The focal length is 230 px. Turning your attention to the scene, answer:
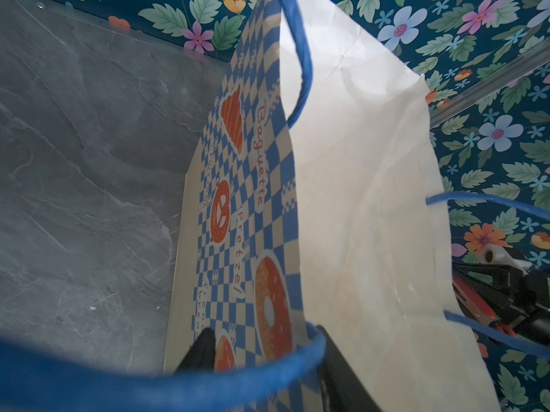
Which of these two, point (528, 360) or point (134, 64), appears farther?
point (528, 360)

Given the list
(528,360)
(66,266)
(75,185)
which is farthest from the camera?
(528,360)

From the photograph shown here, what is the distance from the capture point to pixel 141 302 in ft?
0.932

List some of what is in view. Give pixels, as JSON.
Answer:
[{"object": "blue handle cord", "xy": [198, 381]}]

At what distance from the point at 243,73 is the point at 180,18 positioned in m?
0.361

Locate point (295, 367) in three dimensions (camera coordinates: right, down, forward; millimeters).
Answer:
(6, 48, 72)

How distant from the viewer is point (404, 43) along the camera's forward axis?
509mm

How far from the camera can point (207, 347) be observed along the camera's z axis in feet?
0.241

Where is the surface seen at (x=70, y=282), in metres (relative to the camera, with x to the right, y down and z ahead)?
(-0.238, 0.083, 0.256)

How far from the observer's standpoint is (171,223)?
0.328 metres

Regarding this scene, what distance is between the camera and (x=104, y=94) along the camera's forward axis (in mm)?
334

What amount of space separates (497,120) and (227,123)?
2.553 ft

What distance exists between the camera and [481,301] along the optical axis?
0.343m

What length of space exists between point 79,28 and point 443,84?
31.70 inches

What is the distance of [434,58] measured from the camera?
55.4cm

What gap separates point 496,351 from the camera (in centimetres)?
61.6

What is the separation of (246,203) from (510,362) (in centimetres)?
84.0

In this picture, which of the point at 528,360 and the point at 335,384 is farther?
the point at 528,360
